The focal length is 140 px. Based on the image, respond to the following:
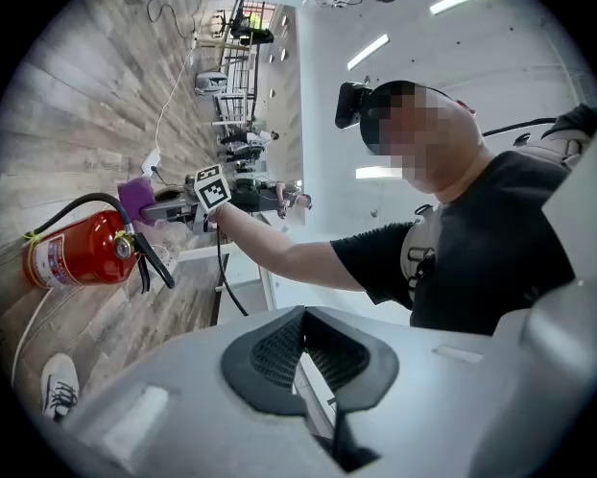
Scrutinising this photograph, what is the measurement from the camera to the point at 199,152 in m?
1.70

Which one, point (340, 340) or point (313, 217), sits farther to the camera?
point (313, 217)

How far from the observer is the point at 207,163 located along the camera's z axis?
217.6 cm

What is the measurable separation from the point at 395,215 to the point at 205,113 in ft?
12.95

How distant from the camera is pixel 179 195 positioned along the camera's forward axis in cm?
24.9

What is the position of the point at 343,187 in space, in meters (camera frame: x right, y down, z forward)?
(1.211, -1.398, 3.715)

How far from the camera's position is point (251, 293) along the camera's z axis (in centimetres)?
184.0

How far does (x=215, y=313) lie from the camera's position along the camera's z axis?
1479mm

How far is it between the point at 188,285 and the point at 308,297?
4.320 ft

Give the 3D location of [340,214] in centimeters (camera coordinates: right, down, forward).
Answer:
(117.3, -68.9, 395.2)

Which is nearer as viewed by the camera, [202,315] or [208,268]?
[202,315]

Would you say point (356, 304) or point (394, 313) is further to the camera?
point (356, 304)

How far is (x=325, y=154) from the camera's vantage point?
3.56 metres

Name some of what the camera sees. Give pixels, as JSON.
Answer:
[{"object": "cloth", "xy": [138, 196]}, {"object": "extinguisher", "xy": [76, 256]}]

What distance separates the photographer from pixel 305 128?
10.580 ft

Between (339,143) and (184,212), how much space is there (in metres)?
4.42

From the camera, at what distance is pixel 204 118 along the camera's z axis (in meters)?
1.81

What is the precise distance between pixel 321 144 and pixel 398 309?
398.5cm
